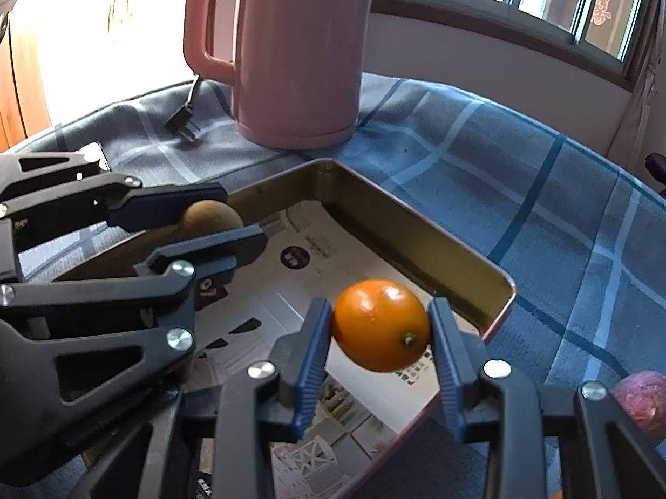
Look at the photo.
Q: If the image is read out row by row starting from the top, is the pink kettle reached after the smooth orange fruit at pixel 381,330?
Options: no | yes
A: no
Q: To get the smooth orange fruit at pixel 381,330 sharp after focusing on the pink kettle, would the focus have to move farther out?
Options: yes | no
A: no
